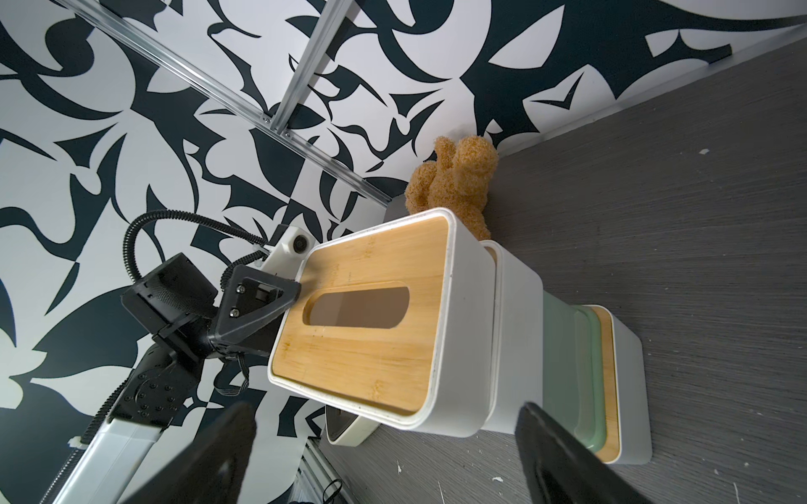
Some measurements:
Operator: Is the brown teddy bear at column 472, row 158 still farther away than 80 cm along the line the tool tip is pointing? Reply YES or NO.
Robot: NO
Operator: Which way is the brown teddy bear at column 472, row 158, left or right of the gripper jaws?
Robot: right
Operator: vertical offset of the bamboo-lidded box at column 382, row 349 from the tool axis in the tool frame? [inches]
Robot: down by 1.6
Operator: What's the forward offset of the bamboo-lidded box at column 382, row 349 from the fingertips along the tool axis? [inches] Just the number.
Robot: 2.8
